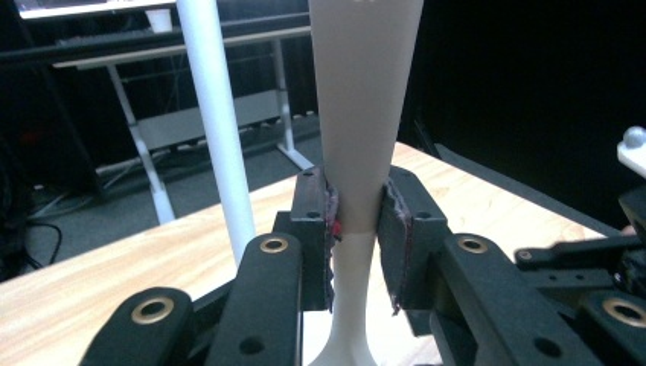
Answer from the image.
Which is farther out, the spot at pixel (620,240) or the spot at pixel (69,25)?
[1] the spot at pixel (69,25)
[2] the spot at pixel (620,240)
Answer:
1
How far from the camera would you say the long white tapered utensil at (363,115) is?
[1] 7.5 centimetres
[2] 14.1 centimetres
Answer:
1
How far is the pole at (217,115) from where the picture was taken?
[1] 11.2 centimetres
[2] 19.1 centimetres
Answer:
2
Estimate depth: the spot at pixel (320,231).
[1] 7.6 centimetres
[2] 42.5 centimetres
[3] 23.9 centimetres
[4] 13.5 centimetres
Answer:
1
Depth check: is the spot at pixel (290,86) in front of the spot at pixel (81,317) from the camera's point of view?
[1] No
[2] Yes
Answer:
1
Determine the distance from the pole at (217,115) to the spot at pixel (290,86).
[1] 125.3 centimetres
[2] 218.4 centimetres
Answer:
2
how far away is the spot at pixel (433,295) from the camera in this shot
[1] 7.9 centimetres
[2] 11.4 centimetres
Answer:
1
